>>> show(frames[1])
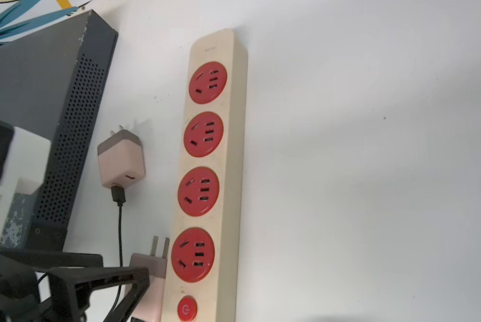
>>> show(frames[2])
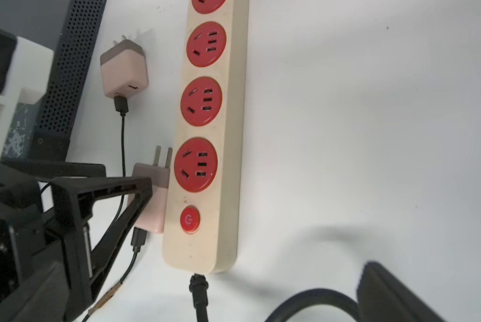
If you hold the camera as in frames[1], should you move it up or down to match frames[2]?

down

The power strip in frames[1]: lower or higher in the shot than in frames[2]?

lower

